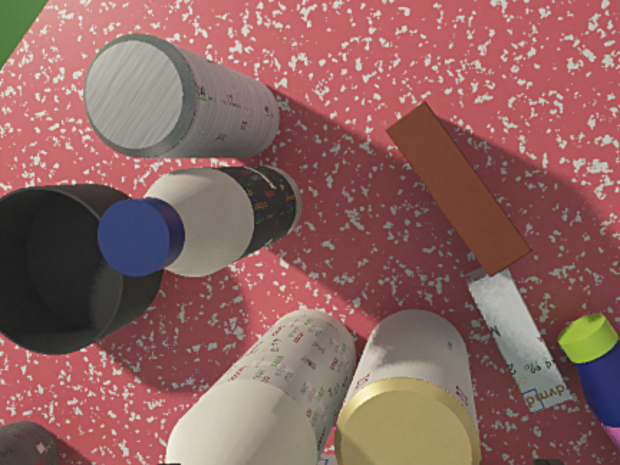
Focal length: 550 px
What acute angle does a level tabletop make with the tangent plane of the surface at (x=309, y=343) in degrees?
about 90°

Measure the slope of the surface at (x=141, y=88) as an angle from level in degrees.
about 0°

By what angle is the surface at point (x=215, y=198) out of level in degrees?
about 68°

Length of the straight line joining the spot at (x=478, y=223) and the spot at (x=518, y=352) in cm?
about 9 centimeters

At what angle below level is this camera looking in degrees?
about 75°

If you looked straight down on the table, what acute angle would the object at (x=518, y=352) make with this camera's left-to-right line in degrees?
about 62°

